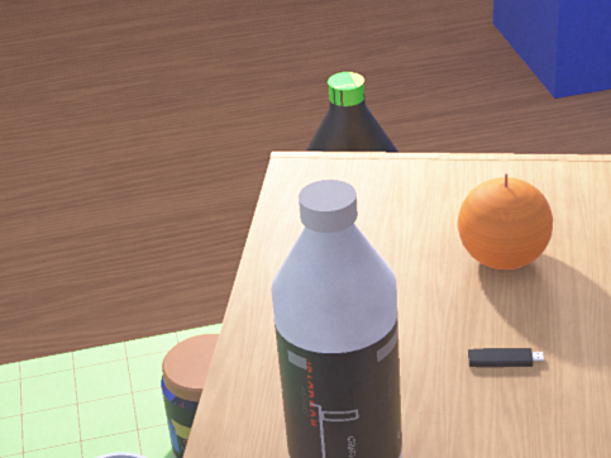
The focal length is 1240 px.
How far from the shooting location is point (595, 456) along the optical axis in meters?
0.732

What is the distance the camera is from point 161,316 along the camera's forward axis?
240.1 cm

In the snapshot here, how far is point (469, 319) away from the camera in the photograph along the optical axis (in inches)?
33.25

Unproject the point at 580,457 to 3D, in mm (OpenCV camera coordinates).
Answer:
(162, 135, 732)

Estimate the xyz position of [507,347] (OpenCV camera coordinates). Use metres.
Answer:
(0.133, 0.078, 0.818)

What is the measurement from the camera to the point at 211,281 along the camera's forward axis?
8.150 ft

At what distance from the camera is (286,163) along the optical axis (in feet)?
3.373

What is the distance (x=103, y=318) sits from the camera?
7.908ft

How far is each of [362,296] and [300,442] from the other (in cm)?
10.9

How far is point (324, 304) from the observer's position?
63.9cm

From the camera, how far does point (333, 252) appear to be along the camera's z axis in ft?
2.086

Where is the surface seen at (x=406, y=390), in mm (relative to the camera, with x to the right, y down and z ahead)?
(64, 103, 791)

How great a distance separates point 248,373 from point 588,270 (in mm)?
256

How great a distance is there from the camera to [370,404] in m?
0.676

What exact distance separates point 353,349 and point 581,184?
38.8 centimetres
